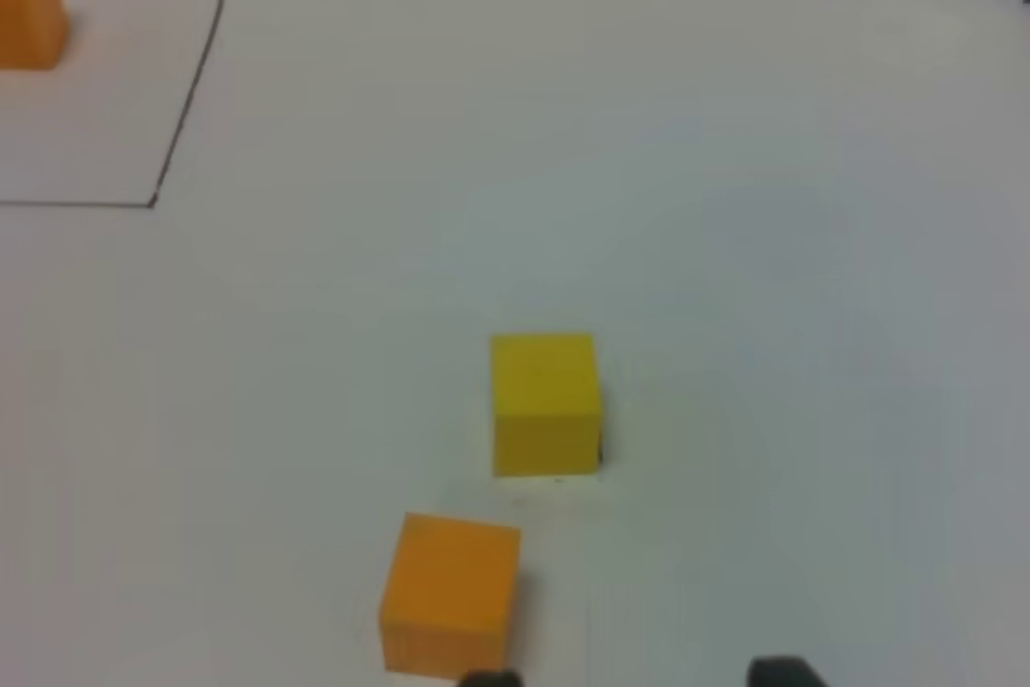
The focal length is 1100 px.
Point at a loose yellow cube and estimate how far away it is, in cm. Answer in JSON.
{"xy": [545, 402], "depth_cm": 40.2}
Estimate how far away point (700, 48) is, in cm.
63.0
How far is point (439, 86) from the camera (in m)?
0.591
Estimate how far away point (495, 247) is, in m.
0.513
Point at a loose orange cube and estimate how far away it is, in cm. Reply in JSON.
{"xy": [450, 594], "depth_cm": 35.3}
